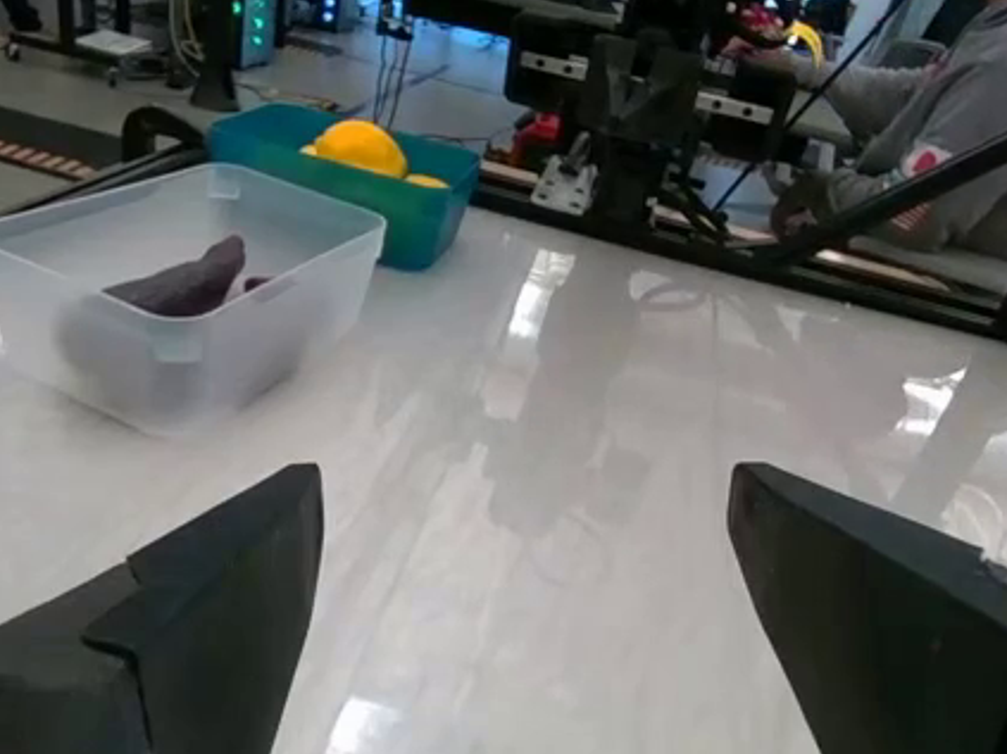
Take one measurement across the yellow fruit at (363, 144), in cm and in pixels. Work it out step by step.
True size ~ 6.0 cm
Edges: (324, 134), (404, 156)
Size in the image = sqrt((404 - 324)**2 + (156 - 134)**2) = 83 px
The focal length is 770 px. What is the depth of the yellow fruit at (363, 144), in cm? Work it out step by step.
Distance from the camera = focal length * true size / size in the image = 770 * 6.0 / 83 = 55.7 cm
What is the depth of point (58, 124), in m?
3.246
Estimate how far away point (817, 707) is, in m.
0.087
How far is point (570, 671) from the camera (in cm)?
28.1
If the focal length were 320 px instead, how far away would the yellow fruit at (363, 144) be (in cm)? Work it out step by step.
Distance from the camera = focal length * true size / size in the image = 320 * 6.0 / 83 = 23.1 cm
